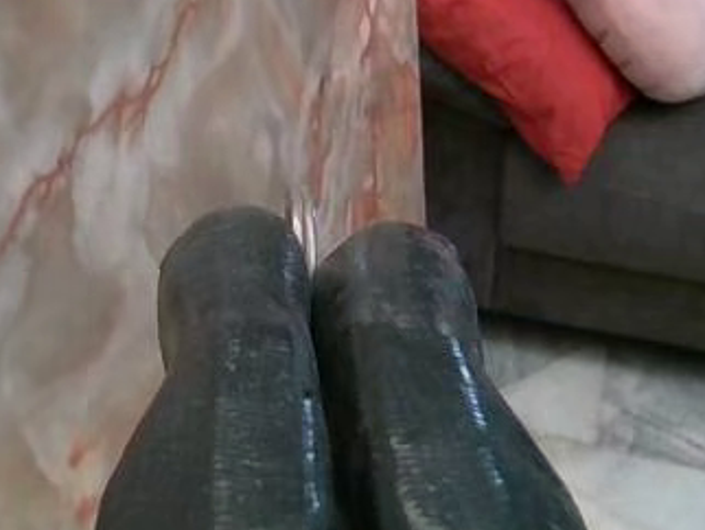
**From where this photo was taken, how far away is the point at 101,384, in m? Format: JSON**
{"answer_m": 0.336}

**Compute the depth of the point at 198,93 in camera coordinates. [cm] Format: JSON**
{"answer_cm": 39.4}

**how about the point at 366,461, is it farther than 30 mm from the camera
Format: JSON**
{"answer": true}

